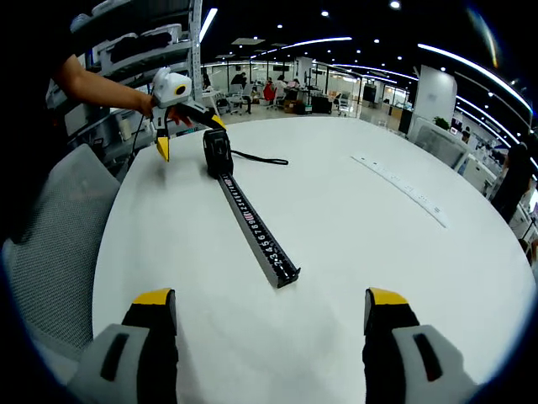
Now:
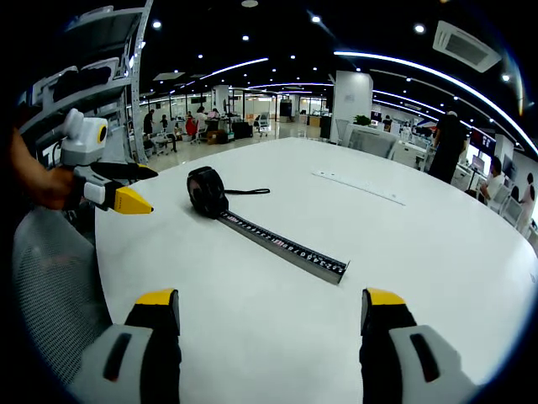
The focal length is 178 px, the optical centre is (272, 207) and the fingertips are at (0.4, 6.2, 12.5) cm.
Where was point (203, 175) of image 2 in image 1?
[212, 137]
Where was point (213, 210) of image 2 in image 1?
[215, 170]
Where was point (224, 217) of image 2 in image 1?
[223, 179]
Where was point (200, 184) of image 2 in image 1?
[207, 144]
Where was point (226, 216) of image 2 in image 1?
[225, 178]
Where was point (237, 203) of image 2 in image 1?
[249, 169]
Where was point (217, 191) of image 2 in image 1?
[219, 152]
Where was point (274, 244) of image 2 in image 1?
[243, 217]
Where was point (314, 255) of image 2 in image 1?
[272, 243]
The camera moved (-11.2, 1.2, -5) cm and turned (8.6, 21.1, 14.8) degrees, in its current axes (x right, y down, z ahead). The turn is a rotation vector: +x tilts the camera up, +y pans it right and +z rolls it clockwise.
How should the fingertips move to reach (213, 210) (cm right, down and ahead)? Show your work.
Match in image 1: (215, 170)
Lens distortion: small
With the camera's turn undone = (215, 170) rotated by (-8.6, -21.1, -14.8) degrees = (125, 221)
Parallax in x = 125 - 213 = -88 px
Pixels from centre = 125 - 272 = -147 px
Depth = (focal length × move right - pixels from centre × move ahead) / parallax = (178 × (-11.2) - (-147) × (-5)) / (-88) = (-1993.6 - 735) / (-88) = -2728.6 / (-88) = 31.0 cm
Right of the camera ≈ -10.7 cm
Down from the camera ≈ 0.5 cm
From the fingertips = (right, down, depth) - fingertips = (-10.7, 0.5, 31.0) - (0.4, 6.2, 12.5) = (-11.1, -5.7, 18.5) cm
Between the fingers? no
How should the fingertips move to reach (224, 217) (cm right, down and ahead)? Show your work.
Match in image 1: (223, 179)
Lens distortion: small
With the camera's turn undone = (223, 179) rotated by (-8.6, -21.1, -14.8) degrees = (138, 229)
Parallax in x = 138 - 224 = -86 px
Pixels from centre = 138 - 272 = -134 px
Depth = (focal length × move right - pixels from centre × move ahead) / parallax = (178 × (-11.2) - (-134) × (-5)) / (-86) = (-1993.6 - 670) / (-86) = -2663.6 / (-86) = 31.0 cm
Right of the camera = (x - centre x) × depth / focal length = (224 - 272) × 31.0 / 178 = -8.4 cm
Down from the camera = (y - centre y) × depth / focal length = (217 - 207) × 31.0 / 178 = 1.7 cm
From the fingertips = (right, down, depth) - fingertips = (-8.4, 1.7, 31.0) - (0.4, 6.2, 12.5) = (-8.8, -4.5, 18.5) cm
Between the fingers? no
